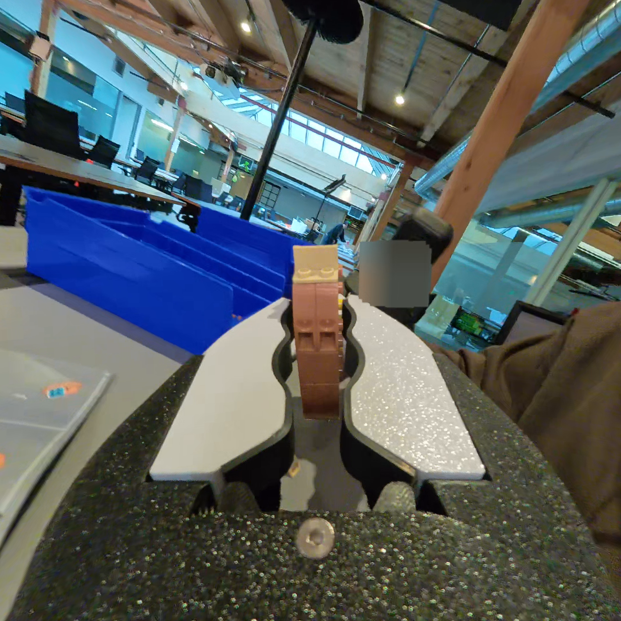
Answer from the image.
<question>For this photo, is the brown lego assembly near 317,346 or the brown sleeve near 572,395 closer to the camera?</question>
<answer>the brown lego assembly</answer>
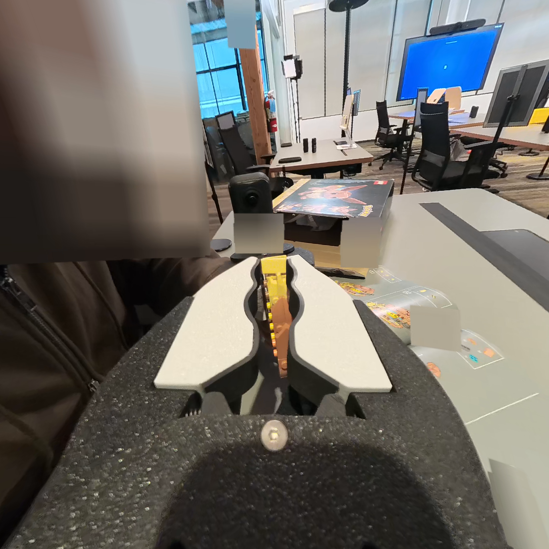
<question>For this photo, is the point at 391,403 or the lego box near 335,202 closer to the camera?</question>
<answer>the point at 391,403</answer>
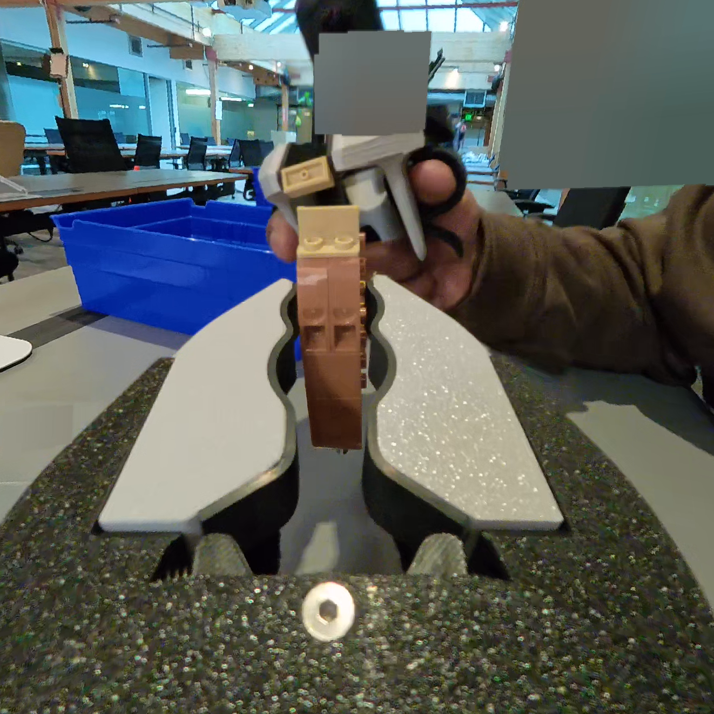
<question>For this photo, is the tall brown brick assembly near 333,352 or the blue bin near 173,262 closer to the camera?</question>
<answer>the tall brown brick assembly</answer>
